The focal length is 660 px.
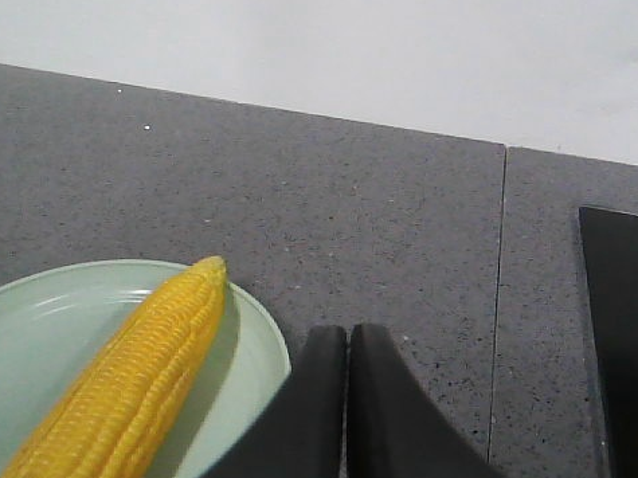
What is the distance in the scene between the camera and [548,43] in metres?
0.580

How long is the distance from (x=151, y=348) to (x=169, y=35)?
435mm

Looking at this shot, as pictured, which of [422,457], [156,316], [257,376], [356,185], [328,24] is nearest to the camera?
[422,457]

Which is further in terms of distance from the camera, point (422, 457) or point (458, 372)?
point (458, 372)

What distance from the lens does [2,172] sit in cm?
55.6

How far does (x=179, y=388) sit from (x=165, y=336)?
0.027 m

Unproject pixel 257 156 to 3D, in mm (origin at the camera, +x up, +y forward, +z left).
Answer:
(74, 593, 55)

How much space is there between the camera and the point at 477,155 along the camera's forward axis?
0.608 m

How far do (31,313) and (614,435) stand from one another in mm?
330

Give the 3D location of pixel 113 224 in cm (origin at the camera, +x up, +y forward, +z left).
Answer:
(1.1, 49.9, 15.1)

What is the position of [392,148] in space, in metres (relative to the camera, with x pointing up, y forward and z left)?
(0.084, 0.612, -0.069)

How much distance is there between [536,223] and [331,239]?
166 millimetres

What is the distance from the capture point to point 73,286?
410 mm

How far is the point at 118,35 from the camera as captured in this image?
2.236 feet

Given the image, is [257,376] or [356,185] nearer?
[257,376]

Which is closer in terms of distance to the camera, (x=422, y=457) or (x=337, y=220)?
(x=422, y=457)

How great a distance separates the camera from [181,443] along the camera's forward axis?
0.335 metres

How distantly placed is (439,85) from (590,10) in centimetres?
14.6

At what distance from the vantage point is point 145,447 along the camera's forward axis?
29.7cm

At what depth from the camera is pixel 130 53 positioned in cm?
69.0

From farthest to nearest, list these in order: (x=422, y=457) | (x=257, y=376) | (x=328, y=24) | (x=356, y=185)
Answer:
(x=328, y=24)
(x=356, y=185)
(x=257, y=376)
(x=422, y=457)

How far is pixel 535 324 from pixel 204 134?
351mm

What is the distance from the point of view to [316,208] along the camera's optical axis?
524 millimetres
